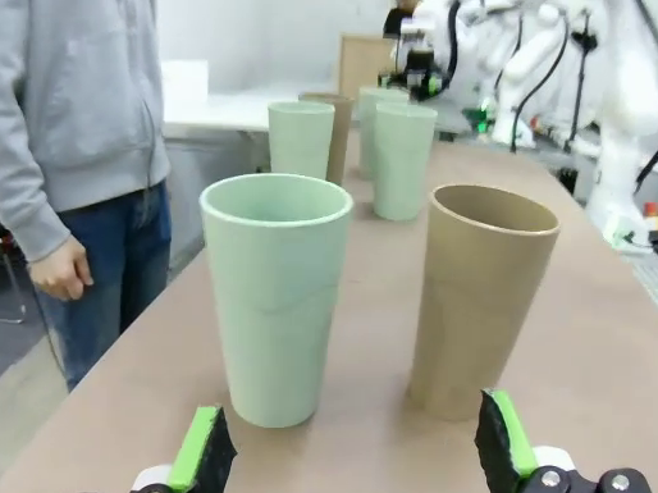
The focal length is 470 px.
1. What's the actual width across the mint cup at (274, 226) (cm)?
7.3 cm.
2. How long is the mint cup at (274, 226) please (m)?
0.173 m.
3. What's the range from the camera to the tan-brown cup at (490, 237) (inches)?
9.7 in.
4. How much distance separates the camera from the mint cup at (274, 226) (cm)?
23.3 cm.
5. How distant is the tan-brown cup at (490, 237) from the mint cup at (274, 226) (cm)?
12.1 cm.
